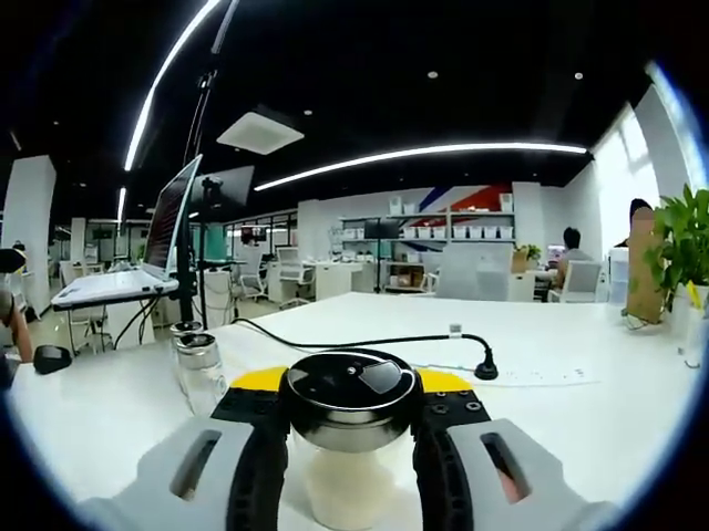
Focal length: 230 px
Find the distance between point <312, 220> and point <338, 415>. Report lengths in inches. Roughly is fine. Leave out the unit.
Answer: 212
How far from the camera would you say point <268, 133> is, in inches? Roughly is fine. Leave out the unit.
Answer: 103
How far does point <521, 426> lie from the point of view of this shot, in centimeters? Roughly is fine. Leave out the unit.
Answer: 15
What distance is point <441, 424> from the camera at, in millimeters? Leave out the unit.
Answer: 61
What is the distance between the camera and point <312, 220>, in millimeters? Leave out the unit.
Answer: 5265
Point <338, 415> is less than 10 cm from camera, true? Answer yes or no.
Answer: Yes.
